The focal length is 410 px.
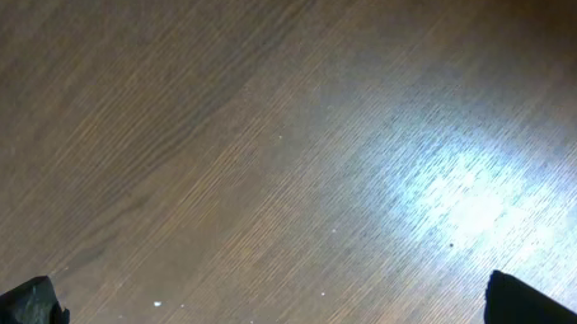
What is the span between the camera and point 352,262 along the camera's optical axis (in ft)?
1.135

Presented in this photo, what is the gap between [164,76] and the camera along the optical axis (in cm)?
29.0

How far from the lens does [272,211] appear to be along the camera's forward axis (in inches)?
12.76

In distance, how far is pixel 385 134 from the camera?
33.1 centimetres

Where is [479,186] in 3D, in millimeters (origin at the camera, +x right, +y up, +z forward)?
(158, -20, 356)

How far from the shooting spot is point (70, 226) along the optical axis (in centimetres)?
29.5

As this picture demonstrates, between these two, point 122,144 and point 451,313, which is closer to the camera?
point 122,144

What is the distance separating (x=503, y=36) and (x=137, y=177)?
0.305 m

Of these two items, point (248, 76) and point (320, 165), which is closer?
point (248, 76)

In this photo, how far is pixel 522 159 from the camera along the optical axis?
1.179ft

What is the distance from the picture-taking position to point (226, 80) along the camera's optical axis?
0.981ft

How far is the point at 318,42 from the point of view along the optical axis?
1.008 ft

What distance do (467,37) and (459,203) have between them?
135 millimetres

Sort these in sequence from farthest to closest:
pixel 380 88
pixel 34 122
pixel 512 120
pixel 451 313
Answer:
pixel 451 313 > pixel 512 120 > pixel 380 88 > pixel 34 122

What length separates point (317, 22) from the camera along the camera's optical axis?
0.304 metres

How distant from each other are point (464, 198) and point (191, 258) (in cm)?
22.9

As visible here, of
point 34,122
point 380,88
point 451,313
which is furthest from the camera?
point 451,313

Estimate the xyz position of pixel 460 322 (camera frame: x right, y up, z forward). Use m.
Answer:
(0.150, -0.140, 0.377)

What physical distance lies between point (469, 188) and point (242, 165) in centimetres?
19.1

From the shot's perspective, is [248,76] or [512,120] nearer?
[248,76]

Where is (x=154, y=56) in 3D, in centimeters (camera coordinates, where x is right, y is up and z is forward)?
(-9.6, 7.5, 28.6)

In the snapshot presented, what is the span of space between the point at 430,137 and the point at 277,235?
0.475ft

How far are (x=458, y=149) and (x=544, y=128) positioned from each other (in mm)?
78
